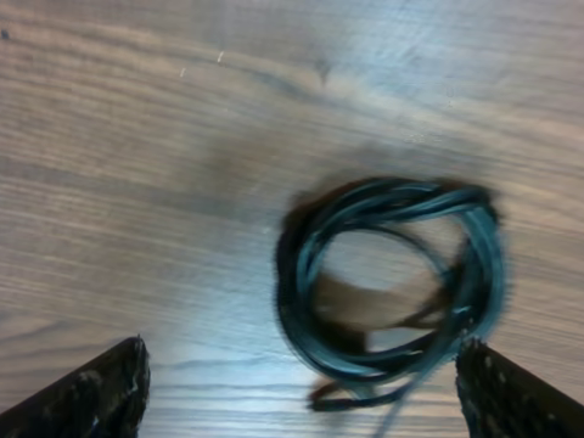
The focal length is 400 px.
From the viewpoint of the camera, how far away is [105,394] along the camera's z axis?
0.259 ft

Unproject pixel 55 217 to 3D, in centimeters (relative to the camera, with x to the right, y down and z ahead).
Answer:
(-12.6, -0.1, 21.4)

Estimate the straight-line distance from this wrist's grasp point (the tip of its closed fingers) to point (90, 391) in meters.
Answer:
0.045

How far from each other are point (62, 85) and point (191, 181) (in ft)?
0.247

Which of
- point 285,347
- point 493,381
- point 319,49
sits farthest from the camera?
point 285,347

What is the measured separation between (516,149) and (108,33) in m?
0.203

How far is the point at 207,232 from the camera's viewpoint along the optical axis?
213mm

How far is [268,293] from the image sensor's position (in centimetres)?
22.3

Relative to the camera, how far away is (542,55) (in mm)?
179

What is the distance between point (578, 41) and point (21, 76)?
263 millimetres

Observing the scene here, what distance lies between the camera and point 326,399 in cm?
24.4

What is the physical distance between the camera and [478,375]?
0.276 feet

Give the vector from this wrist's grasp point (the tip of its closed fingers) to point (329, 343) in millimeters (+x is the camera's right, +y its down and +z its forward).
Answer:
(18, 36, 126)

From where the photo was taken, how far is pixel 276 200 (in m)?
0.206

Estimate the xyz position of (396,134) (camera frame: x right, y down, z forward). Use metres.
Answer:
(0.051, -0.042, 0.193)

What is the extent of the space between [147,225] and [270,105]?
0.091 meters

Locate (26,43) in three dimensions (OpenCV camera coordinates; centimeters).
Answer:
(-12.4, -8.2, 18.8)

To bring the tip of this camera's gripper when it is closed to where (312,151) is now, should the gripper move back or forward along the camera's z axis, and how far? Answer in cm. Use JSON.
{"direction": "forward", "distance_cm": 10.2}

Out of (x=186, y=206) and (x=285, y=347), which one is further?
(x=285, y=347)

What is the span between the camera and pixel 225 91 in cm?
19.1

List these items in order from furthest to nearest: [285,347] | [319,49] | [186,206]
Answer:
[285,347], [186,206], [319,49]

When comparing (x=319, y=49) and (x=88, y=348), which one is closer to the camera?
(x=319, y=49)

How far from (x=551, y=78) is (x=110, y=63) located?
209 mm

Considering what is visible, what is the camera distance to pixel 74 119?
198mm

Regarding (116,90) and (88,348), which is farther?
(88,348)

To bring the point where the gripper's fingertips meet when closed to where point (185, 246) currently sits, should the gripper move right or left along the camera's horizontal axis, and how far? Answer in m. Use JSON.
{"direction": "left", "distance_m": 0.060}

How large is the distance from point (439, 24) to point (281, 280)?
14.7 centimetres
